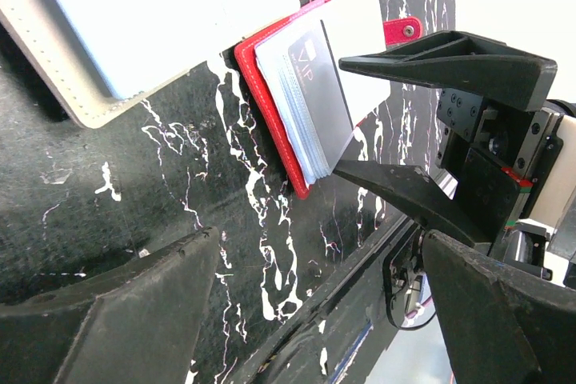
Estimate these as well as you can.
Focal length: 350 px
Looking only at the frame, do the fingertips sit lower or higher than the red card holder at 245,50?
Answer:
lower
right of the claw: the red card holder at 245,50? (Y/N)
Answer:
N
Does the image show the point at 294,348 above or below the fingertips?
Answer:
below
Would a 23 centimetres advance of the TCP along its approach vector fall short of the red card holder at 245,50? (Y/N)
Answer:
N
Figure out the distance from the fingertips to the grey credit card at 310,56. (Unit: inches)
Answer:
5 inches
